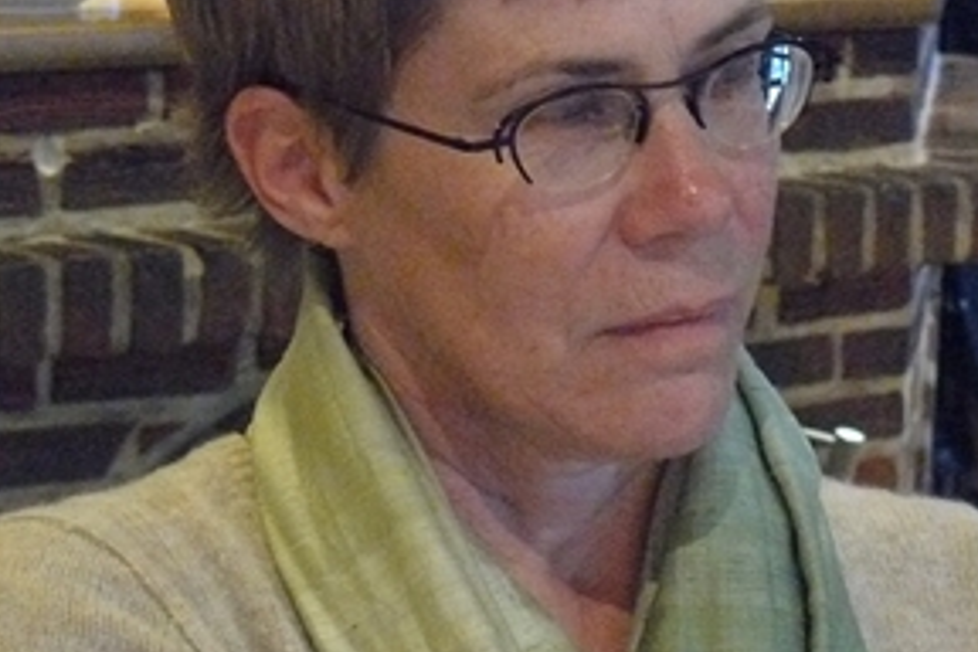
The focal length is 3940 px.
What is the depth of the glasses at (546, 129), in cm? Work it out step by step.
Opposite edges: (334, 110), (802, 44)
Physical size: about 15.2 cm
Size in the image = sqrt((802 - 334)^2 + (110 - 44)^2) = 473 px
Depth = focal length * physical size / size in the image = 3940 * 15.2 / 473 = 126.6 cm
